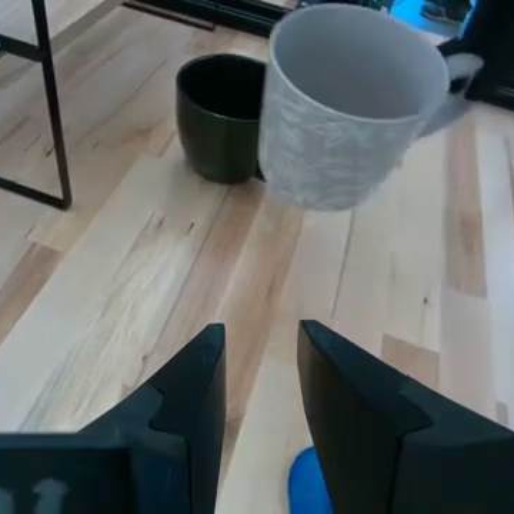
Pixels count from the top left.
- teleop check: sideways distance from claw to the blue cloth near x=303, y=487?
- right: 4.3 cm
- gripper-frame offset to the grey-white mug near x=360, y=77?
- right: 8.4 cm, up: 6.6 cm, forward: 23.4 cm
- In this wrist-cam shot, should you move up or down to point straight at the blue cloth near x=303, y=487?
- down
- Distance from the jaw tips to the black mug near x=220, y=79 along the approach axis?
- 39.2 cm
- Teleop check — nudging the hand 9 cm forward, would it still be short of the blue cloth near x=303, y=487?
- yes
- how far should the hand go to the side and up or down to be in front of the black mug near x=220, y=79
- left: 0.8 cm, up: 6.9 cm
